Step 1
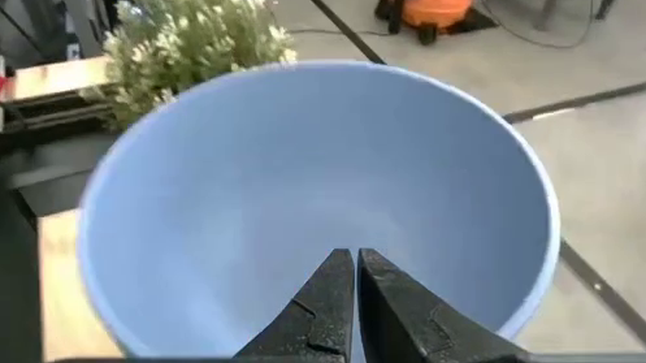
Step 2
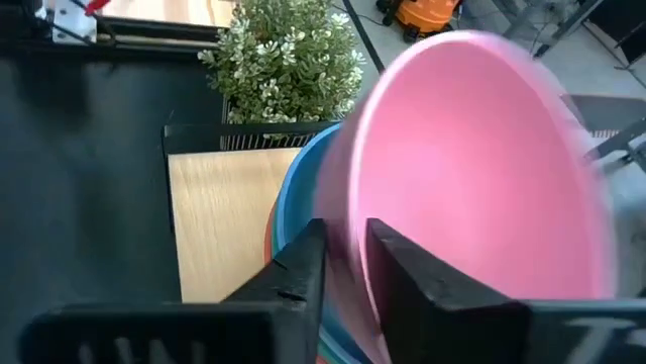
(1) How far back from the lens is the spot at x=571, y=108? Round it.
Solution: ~280 centimeters
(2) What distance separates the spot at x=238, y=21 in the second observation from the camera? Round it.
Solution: ~31 centimeters
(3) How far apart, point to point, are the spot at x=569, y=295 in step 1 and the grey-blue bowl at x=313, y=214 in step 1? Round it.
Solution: ~155 centimeters
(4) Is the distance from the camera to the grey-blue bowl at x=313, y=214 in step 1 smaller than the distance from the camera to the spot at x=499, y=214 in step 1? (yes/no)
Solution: No
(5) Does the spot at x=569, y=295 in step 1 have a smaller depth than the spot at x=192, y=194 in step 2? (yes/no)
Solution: No
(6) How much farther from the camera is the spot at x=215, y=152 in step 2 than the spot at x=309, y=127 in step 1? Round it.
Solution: 9 centimeters
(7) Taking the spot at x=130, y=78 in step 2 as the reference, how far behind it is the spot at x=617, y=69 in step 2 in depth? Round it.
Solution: ~313 centimeters
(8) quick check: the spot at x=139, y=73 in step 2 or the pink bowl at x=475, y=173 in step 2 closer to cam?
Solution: The pink bowl at x=475, y=173 in step 2
